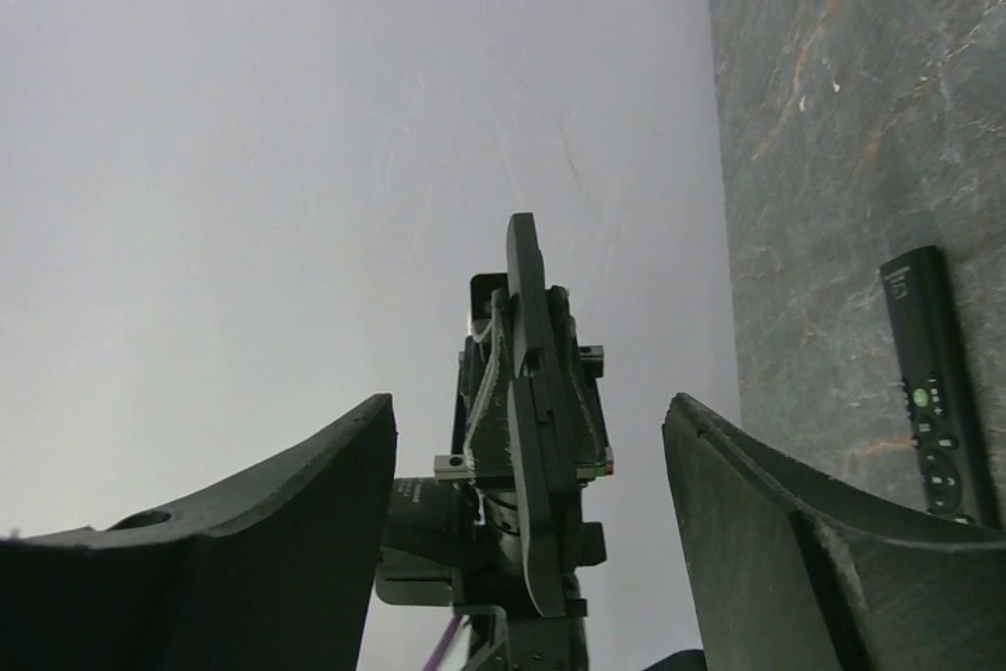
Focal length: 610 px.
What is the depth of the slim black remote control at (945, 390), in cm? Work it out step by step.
Physical span ≈ 3.0 cm
Opposite edges: (906, 399), (970, 385)
Span in the image = √((970 − 906)² + (399 − 385)²) = 66 px
Distance = focal length × physical span / span in the image = 610 × 3.0 / 66 = 27.7 cm
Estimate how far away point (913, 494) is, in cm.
33.3
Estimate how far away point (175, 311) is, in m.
0.687
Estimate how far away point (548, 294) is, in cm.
21.9
